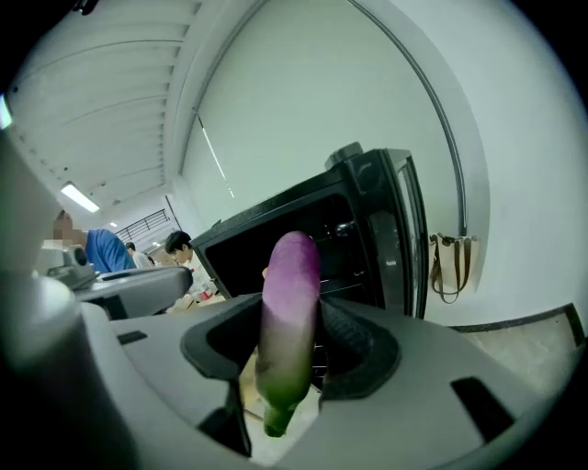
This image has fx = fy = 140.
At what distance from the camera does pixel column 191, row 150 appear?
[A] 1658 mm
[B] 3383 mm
[A]
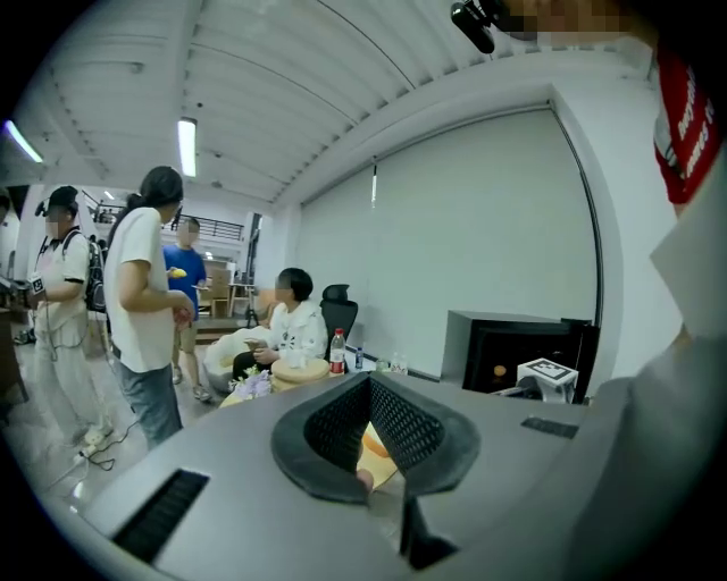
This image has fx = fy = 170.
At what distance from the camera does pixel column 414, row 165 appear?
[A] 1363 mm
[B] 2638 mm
[A]
